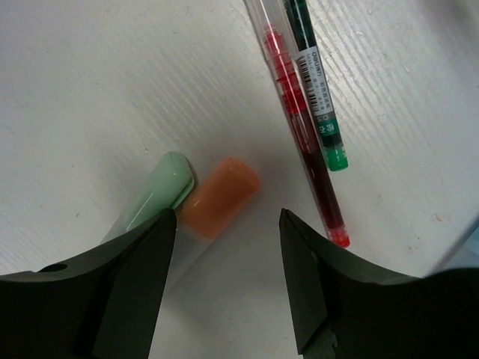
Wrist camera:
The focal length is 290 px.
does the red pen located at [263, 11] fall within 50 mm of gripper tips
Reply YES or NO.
NO
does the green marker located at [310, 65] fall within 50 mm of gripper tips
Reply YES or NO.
NO
